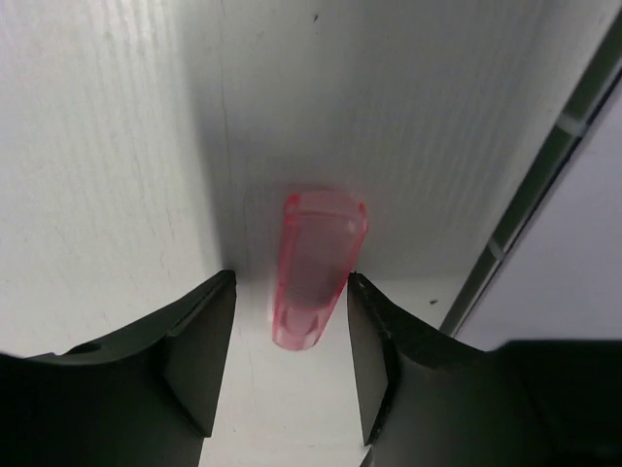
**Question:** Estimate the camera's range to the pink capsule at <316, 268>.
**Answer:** 13.6 centimeters

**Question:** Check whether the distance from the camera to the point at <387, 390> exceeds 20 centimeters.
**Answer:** no

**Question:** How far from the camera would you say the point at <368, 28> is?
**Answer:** 9.1 centimeters

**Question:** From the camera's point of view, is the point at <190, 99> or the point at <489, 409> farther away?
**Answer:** the point at <190, 99>

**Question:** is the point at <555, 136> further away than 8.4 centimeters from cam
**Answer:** yes

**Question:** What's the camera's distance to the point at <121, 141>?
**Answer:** 11.0 centimeters

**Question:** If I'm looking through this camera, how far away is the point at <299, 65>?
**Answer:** 9.6 centimeters

